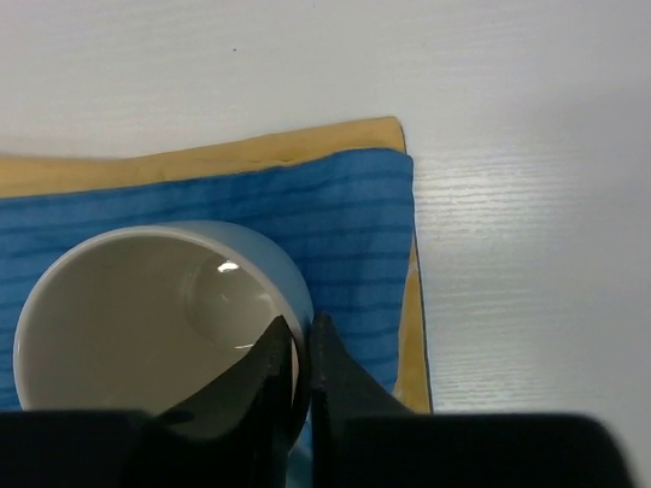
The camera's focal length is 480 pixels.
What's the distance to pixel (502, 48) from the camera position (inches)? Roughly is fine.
8 inches
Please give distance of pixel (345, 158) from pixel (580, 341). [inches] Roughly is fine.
5 inches
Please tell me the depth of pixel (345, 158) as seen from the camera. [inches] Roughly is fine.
8 inches
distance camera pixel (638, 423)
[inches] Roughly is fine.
9 inches
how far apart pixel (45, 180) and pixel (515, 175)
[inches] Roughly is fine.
8 inches
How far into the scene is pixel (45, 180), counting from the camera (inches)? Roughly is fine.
9 inches
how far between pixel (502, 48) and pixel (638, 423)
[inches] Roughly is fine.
7 inches
